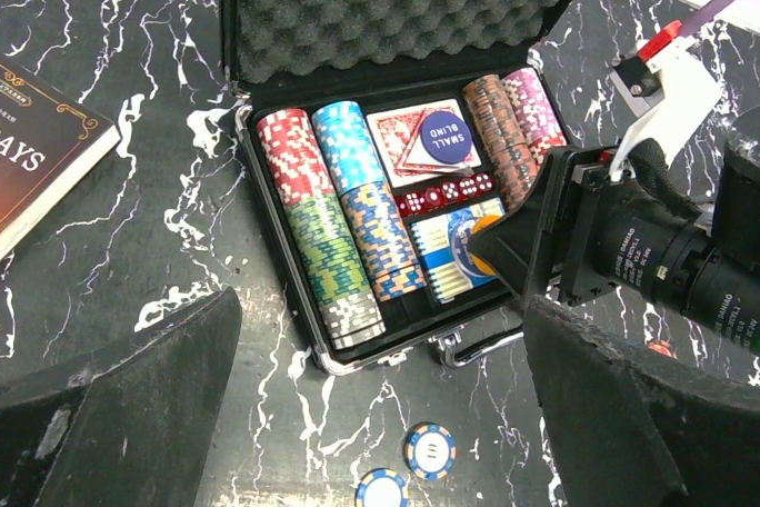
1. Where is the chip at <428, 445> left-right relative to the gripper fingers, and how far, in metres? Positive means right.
0.035
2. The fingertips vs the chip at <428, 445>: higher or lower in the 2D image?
higher
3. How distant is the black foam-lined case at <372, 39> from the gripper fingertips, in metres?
0.276
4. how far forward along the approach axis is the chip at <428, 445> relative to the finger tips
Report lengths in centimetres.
3.5
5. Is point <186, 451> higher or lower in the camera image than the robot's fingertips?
lower
